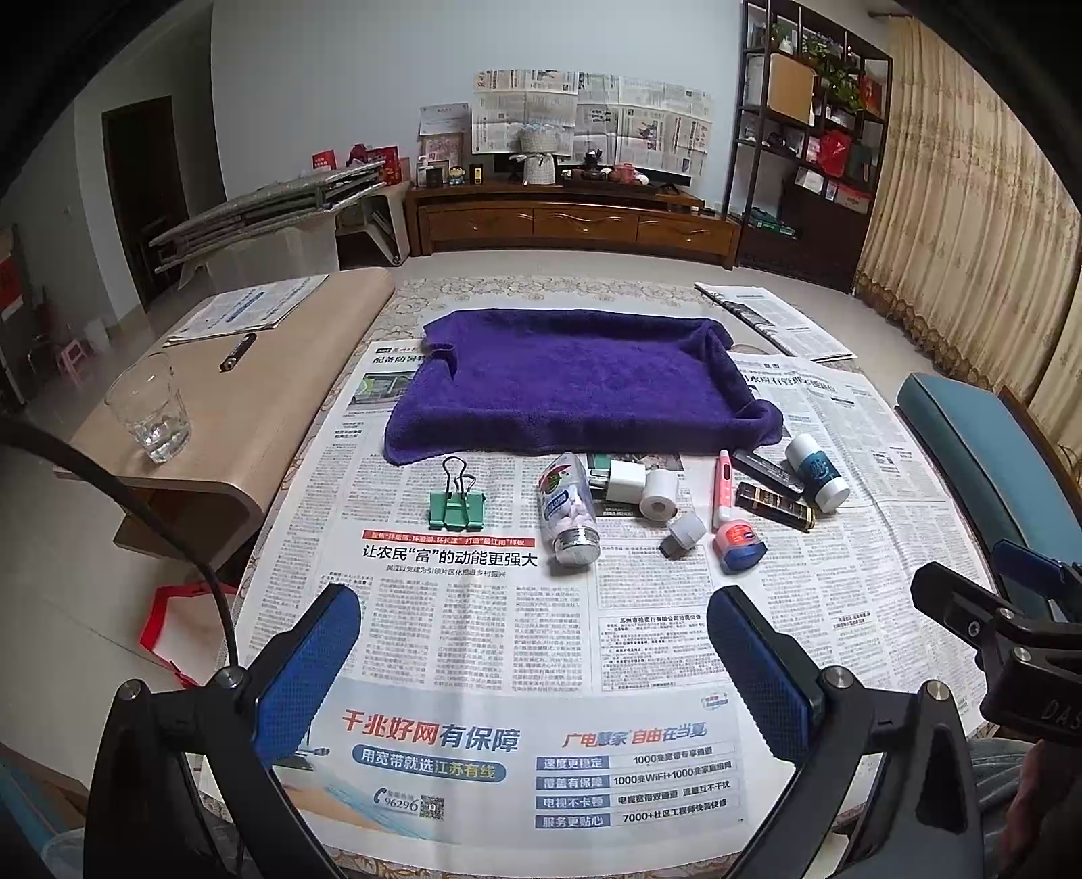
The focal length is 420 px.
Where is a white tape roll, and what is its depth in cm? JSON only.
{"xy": [660, 494], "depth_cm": 30.5}
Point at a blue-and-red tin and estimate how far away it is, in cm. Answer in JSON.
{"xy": [739, 545], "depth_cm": 28.1}
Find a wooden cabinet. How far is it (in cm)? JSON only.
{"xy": [575, 224], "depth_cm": 191.5}
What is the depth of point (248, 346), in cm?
43.4
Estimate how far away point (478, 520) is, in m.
0.31
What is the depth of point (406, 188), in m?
1.78
